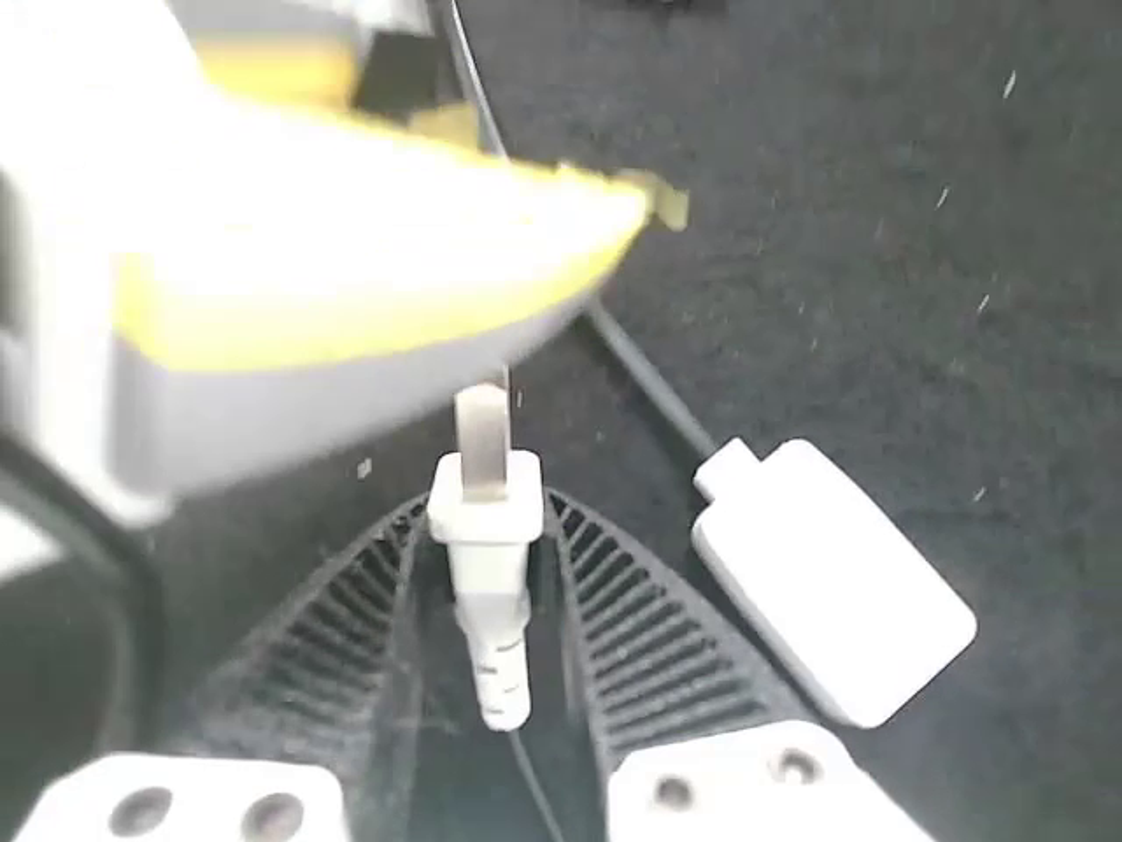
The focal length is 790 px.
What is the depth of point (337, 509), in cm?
17.0
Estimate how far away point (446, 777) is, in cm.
15.7
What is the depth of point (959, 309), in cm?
19.0
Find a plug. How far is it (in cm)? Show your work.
Location: (863, 621)
Edges: (755, 626), (883, 513)
Apparent span = sqrt((883 - 755)^2 + (626 - 513)^2) = 171 px
True span ≈ 3.3 cm
Distance = focal length * true span / apparent span = 790 * 3.3 / 171 = 15.2 cm
